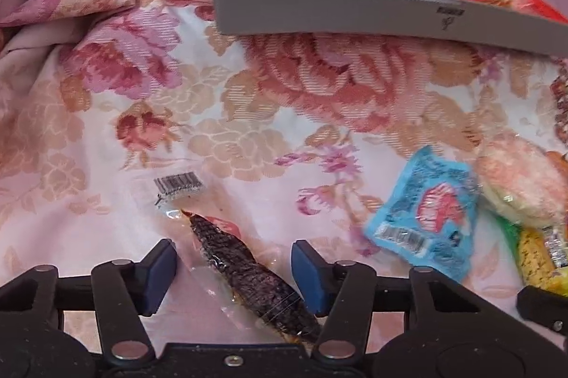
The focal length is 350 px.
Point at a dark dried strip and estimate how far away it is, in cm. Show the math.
Pixel: (253, 281)
Endpoints: (233, 293), (261, 263)
Size in pixels = √((261 − 233)² + (293 − 263)²) = 41 px
Physical size ≈ 1.6 cm
Depth = focal length × physical size / size in pixels = 350 × 1.6 / 41 = 13.7 cm
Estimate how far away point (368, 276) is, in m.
0.091
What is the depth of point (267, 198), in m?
0.195
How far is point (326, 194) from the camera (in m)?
0.196
